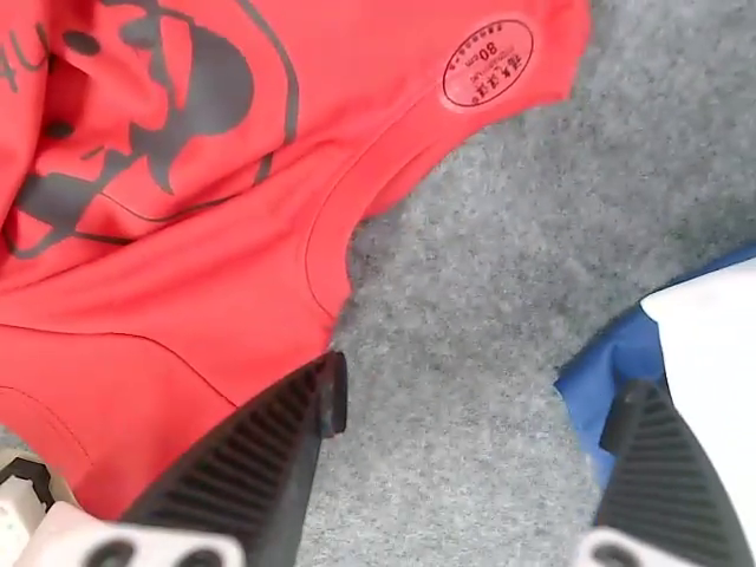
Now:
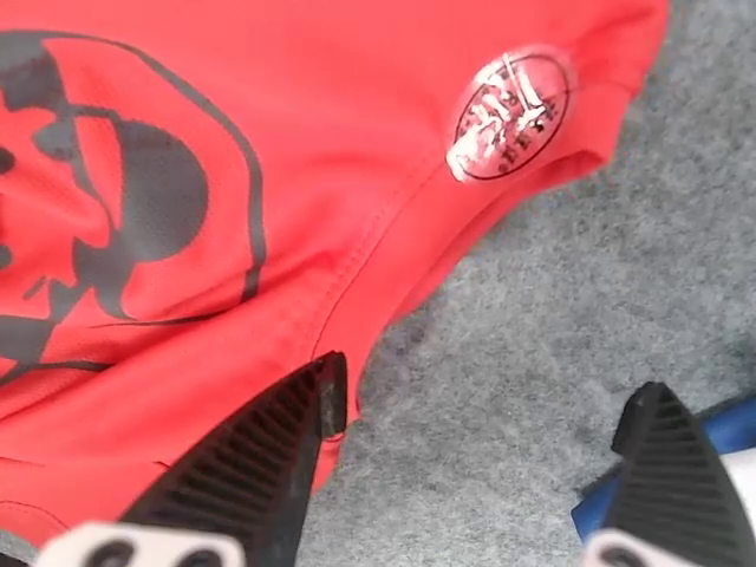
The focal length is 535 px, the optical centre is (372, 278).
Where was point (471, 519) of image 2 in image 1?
[469, 400]
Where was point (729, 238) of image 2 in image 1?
[670, 136]
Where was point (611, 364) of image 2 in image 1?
[585, 245]
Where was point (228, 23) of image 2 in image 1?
out of view
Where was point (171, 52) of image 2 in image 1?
out of view
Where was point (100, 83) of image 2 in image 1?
out of view
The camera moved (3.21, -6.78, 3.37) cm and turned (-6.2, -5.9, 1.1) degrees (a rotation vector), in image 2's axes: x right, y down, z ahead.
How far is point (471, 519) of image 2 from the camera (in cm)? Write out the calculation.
Same point in image 1: (469, 400)
Lens distortion: small
Corrected for the turn = (469, 400) rotated by (6.2, 5.9, -1.1) degrees = (527, 340)
Shift in y = 340 - 519 = -179 px
Pixels from centre = 340 - 278 = 62 px
Depth = (focal length * move down - pixels from centre * move ahead) / shift = (535 * (-6.78) - 62 * 3.37) / (-179) = (-3627.3 - 208.94) / (-179) = -3836.24 / (-179) = 21.4 cm
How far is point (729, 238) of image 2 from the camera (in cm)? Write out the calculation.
Same point in image 1: (670, 136)
Lens distortion: small
Corrected for the turn = (670, 136) rotated by (6.2, 5.9, -1.1) degrees = (757, 53)
Shift in y = 53 - 238 = -185 px
Pixels from centre = 53 - 278 = -225 px
Depth = (focal length * move down - pixels from centre * move ahead) / shift = (535 * (-6.78) - (-225) * 3.37) / (-185) = (-3627.3 - (-758.25)) / (-185) = -2869.05 / (-185) = 15.5 cm
